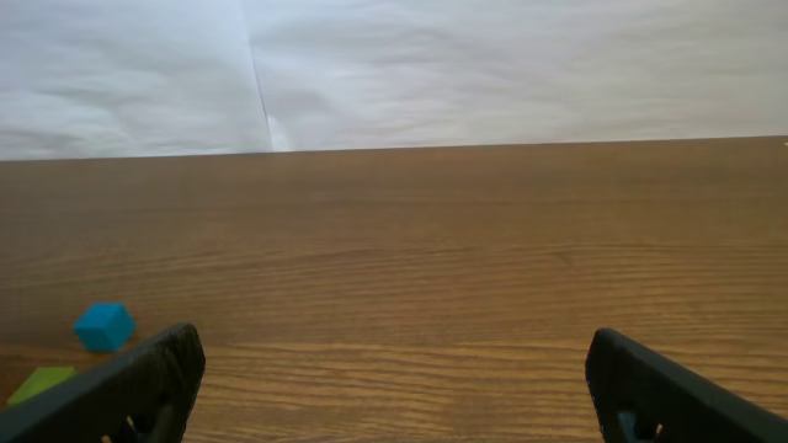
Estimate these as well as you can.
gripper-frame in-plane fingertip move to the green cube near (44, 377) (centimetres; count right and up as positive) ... (-23.4, -14.2)
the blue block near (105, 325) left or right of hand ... left
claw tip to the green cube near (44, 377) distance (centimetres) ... 29.5
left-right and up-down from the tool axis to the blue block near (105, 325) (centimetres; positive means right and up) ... (-22.6, -14.1)
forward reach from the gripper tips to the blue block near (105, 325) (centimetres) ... 15.9
